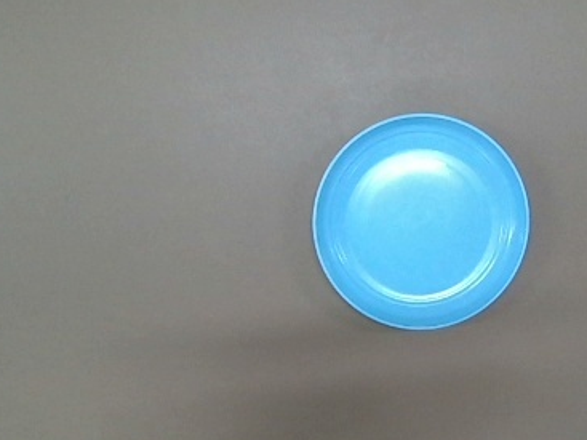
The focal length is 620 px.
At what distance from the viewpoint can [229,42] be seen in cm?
58.9

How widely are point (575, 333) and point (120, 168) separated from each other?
46.2 cm

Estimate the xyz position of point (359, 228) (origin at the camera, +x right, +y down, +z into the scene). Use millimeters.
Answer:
(62, 8, 581)

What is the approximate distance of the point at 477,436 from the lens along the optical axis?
0.585m

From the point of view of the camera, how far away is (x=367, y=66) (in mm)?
578

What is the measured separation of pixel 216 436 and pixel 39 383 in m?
0.180

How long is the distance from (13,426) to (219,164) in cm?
33.2

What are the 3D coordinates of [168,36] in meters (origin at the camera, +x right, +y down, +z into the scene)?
(-0.112, -0.167, 0.595)

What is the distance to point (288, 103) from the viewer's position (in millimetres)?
587

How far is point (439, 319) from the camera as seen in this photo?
564 millimetres

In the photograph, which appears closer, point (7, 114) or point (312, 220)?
point (312, 220)

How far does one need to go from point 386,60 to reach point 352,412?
33.7 cm

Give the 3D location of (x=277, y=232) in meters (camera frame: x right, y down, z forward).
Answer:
(-0.014, 0.013, 0.594)

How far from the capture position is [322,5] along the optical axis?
0.578 meters

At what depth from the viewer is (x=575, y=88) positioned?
0.559m

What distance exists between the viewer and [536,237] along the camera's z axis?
57.0 centimetres

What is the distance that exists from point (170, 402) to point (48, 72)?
33.0cm

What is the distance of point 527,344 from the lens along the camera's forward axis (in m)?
0.576

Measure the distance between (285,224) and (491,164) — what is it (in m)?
0.200

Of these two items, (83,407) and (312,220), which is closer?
(312,220)
